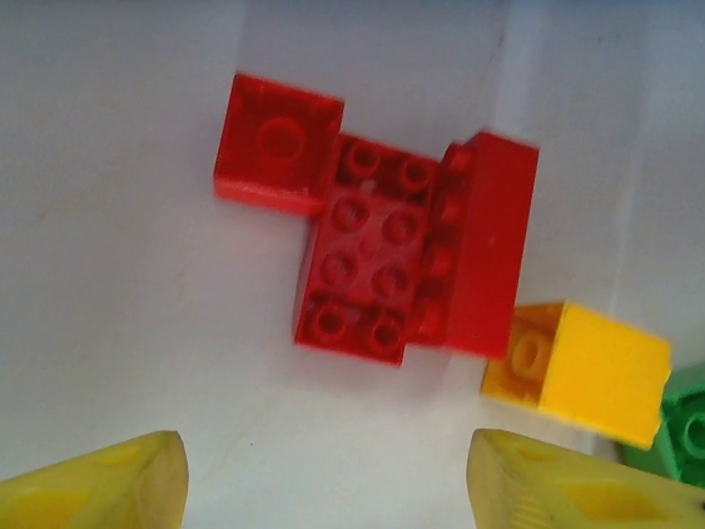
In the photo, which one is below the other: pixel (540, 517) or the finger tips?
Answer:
Pixel (540, 517) appears below the finger tips in the photo.
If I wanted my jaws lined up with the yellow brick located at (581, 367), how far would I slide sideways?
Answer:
2.8 in right, more or less.
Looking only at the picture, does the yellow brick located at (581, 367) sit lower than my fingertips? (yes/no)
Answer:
No.
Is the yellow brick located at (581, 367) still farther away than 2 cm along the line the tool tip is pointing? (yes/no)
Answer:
yes
